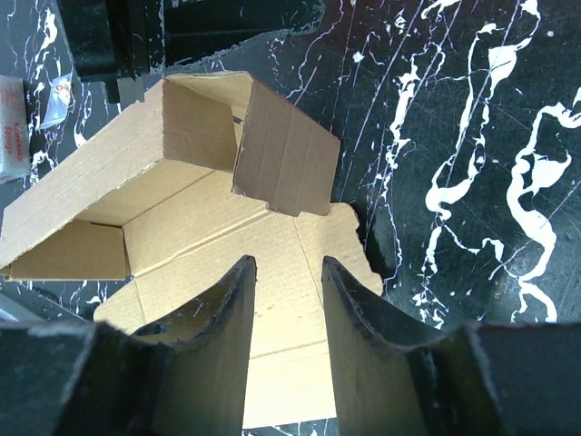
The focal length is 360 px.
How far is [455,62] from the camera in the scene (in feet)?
0.637

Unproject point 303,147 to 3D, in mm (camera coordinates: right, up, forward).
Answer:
(5, 39, 187)

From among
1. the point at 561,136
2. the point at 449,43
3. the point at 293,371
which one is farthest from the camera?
the point at 293,371

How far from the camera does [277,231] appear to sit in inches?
9.69

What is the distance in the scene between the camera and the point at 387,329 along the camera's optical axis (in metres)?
0.075

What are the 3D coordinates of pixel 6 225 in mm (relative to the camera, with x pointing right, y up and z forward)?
(-195, -3, 238)

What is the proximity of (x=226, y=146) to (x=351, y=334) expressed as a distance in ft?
0.424

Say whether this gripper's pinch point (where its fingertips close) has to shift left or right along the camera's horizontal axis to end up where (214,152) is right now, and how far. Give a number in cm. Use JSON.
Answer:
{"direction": "left", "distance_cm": 3.7}

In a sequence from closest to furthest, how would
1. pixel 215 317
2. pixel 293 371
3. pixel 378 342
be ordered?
pixel 378 342 → pixel 215 317 → pixel 293 371

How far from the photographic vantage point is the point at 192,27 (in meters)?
0.117

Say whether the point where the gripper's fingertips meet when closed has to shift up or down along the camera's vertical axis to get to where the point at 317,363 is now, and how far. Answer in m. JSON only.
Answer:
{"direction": "down", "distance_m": 0.074}

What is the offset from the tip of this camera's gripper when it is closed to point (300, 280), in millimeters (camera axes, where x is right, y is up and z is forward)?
(6, -20, 89)

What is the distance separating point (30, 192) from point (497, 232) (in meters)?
0.286

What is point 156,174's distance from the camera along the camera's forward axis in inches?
9.60

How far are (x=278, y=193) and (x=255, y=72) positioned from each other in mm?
126

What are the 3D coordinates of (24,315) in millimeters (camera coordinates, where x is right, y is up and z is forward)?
(-317, -110, 412)

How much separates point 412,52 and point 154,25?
158mm

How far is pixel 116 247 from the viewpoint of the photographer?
31.0 centimetres

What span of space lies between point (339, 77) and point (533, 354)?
8.66 inches

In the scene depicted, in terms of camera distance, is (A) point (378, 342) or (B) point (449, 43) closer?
(A) point (378, 342)

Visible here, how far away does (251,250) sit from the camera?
256 mm

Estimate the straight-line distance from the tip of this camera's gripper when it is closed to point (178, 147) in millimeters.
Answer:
74

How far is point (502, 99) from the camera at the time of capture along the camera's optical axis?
184 millimetres

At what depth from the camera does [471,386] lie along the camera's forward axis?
35 millimetres

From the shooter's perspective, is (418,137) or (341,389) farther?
(418,137)

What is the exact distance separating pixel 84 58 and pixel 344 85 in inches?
6.55

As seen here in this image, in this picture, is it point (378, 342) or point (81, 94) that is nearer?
point (378, 342)
